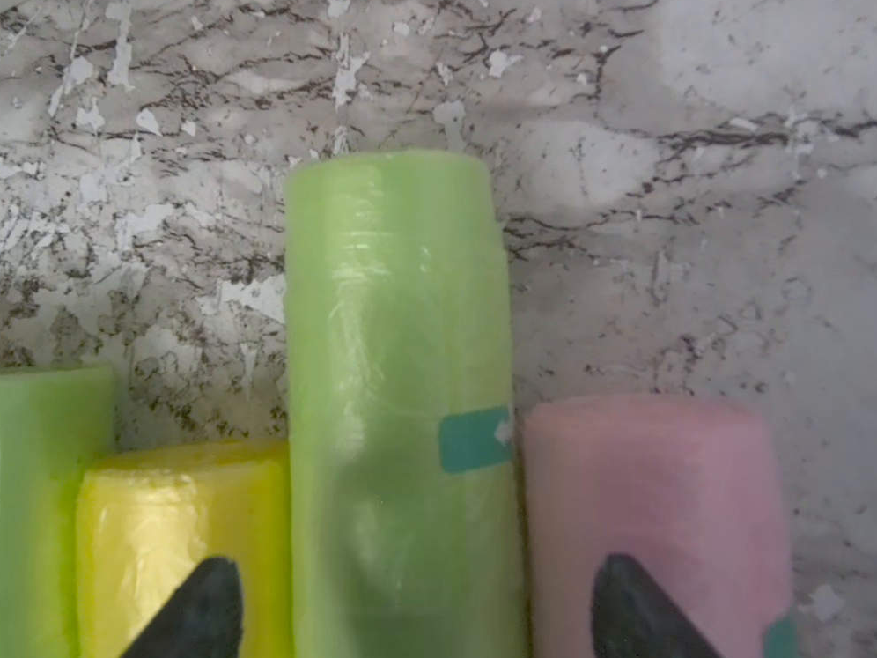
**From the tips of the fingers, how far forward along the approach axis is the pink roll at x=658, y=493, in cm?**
1.6 centimetres.

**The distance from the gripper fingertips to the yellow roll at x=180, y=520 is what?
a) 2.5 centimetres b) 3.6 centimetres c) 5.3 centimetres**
c

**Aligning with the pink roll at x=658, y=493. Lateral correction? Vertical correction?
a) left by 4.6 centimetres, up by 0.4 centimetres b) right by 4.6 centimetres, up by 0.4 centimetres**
b

